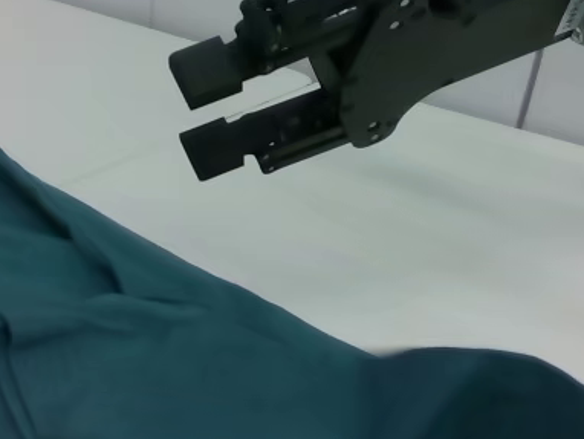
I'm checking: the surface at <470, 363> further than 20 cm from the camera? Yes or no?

yes

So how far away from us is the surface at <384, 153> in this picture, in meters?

0.706 m, roughly.

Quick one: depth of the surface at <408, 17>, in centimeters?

Around 36.5 cm.

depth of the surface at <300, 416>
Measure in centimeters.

Maybe 37.7 cm.

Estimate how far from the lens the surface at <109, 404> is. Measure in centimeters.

I'd estimate 36.1 cm.

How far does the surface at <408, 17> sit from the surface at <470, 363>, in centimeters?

It comes to 15.1 cm.

